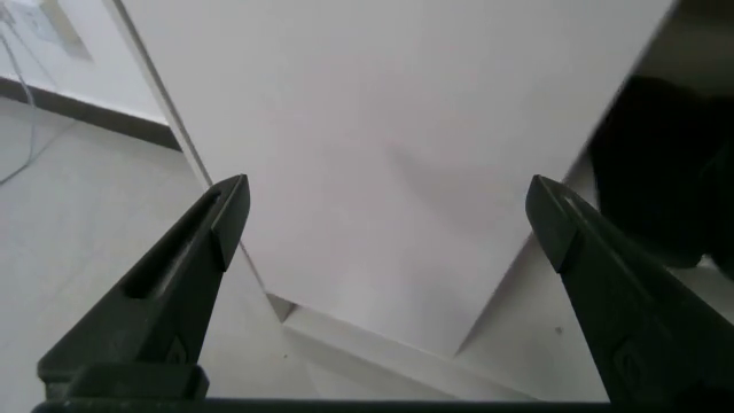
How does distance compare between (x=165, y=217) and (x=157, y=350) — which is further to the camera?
(x=165, y=217)

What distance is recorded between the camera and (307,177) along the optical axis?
11.84 inches

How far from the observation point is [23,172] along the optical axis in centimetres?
86.2

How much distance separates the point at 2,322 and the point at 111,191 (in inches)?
11.93

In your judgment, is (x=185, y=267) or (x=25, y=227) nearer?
(x=185, y=267)

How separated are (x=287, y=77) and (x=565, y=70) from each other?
0.510 feet

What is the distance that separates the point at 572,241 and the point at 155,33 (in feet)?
0.890

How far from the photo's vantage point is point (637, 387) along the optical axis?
0.250ft

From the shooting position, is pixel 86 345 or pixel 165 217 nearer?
pixel 86 345

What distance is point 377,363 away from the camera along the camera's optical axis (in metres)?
0.611

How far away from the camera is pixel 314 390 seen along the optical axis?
1.944 feet

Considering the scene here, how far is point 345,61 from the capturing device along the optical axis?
21.1 cm

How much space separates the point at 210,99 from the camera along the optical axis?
272 millimetres

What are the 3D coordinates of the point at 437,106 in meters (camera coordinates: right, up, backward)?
(0.040, 0.056, -0.210)

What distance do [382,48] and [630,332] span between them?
0.168 metres

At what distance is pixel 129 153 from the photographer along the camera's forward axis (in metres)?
0.884

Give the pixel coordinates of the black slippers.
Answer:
[665,161]

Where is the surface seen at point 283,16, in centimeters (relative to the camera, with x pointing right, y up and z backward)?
(-4.5, 10.4, -20.3)
